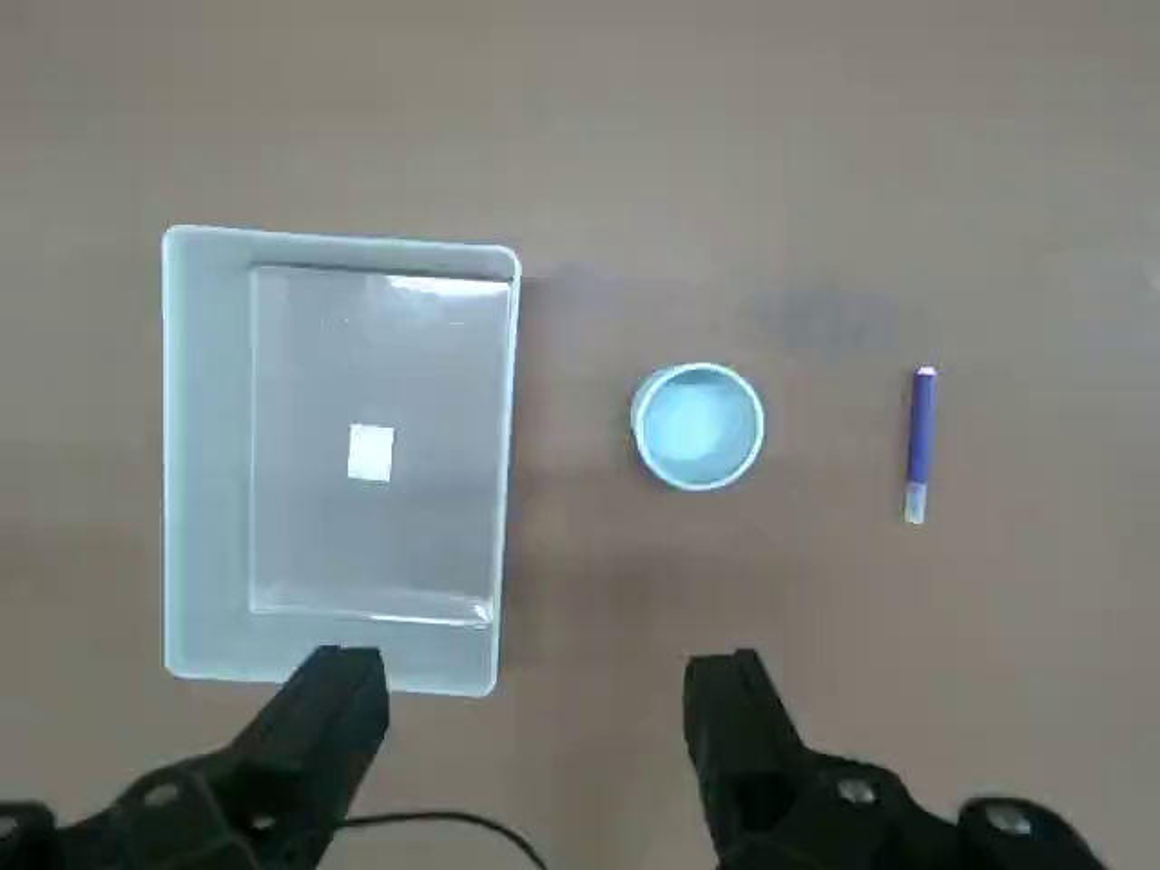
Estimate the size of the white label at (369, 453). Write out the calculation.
Real span ≈ 4.4 cm
Edge pixels: (368, 479), (372, 426)
Span in pixels = √((372 − 368)² + (479 − 426)²) = 53 px
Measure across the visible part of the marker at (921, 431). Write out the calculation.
Real span ≈ 13.2 cm
Edge pixels: (915, 523), (926, 367)
Span in pixels = √((926 − 915)² + (523 − 367)²) = 156 px
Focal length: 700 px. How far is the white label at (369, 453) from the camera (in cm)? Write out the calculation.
Distance from the camera = focal length × real span / span in pixels = 700 × 4.4 / 53 = 58.1 cm
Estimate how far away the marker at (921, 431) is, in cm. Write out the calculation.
Distance from the camera = focal length × real span / span in pixels = 700 × 13.2 / 156 = 59.2 cm
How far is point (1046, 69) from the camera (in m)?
0.556
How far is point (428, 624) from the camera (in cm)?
60.5
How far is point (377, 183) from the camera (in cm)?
56.0
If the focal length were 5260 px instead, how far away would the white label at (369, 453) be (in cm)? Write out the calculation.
Distance from the camera = focal length × real span / span in pixels = 5260 × 4.4 / 53 = 436.7 cm
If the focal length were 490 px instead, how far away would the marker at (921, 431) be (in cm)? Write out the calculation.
Distance from the camera = focal length × real span / span in pixels = 490 × 13.2 / 156 = 41.5 cm
